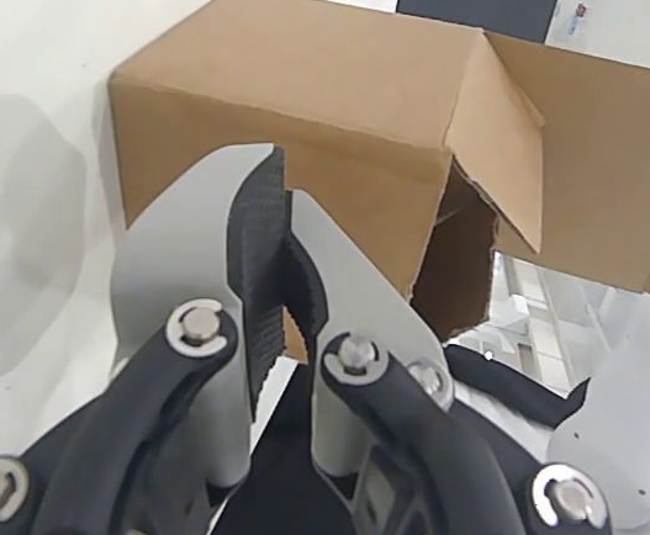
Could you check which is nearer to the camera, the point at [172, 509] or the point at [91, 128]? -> The point at [172, 509].
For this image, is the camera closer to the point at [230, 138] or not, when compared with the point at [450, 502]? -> No.
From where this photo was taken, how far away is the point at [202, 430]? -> 8 centimeters.
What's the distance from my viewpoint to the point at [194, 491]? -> 9 centimeters.
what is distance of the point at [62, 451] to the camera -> 8 centimeters.
